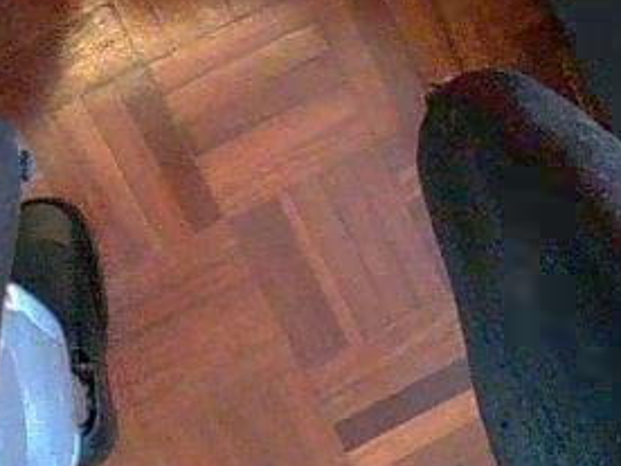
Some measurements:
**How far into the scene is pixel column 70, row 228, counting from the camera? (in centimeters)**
62.3 centimetres

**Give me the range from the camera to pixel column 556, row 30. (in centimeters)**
67.4 centimetres

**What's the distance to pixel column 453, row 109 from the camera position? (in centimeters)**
9.8 centimetres

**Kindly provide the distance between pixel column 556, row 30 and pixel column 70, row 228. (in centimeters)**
37.5 centimetres

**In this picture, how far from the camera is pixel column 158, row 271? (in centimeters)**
65.3 centimetres

